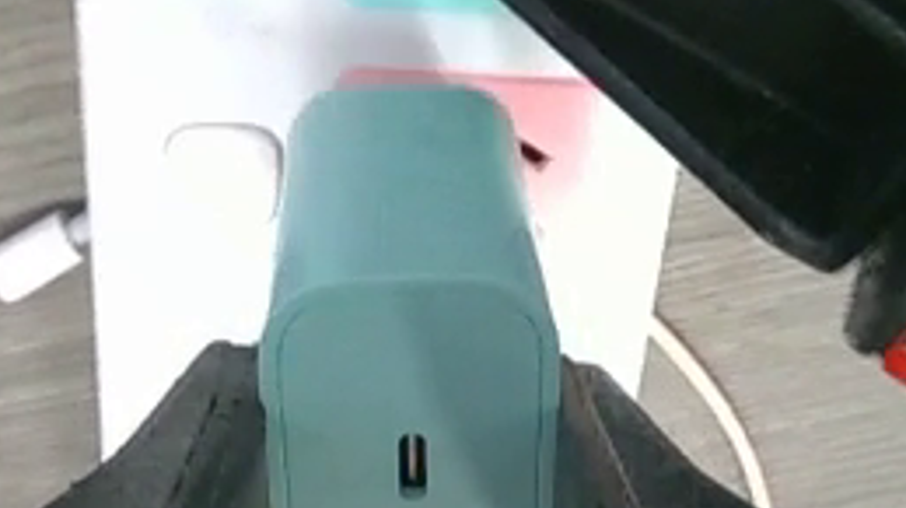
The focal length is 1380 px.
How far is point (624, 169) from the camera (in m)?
0.18
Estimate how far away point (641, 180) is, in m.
0.18
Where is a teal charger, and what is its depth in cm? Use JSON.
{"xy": [411, 352], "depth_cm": 12.3}
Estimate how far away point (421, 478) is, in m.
0.12
